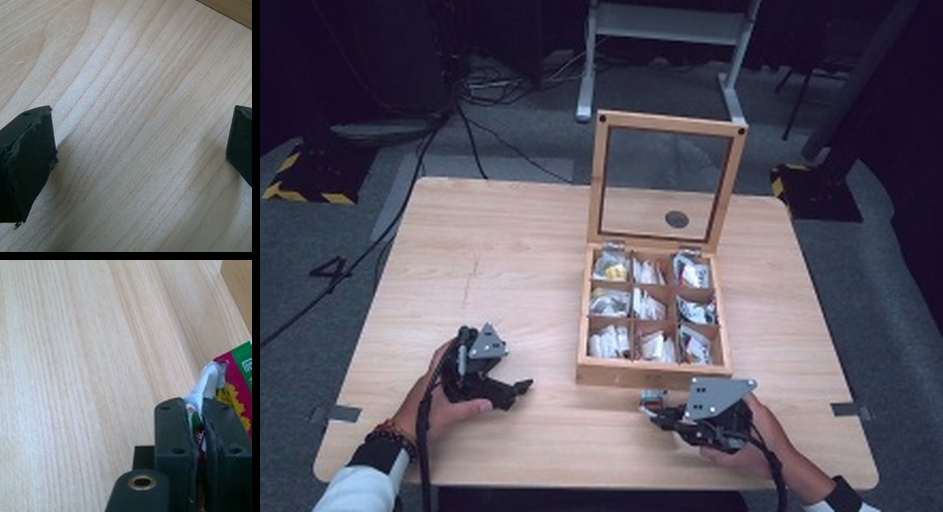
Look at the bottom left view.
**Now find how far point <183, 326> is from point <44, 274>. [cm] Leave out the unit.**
9

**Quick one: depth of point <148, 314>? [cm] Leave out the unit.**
19

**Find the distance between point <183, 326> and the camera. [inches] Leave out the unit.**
7

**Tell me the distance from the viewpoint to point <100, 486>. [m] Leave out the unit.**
0.14

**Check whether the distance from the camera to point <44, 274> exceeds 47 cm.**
no

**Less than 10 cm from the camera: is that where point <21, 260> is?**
no

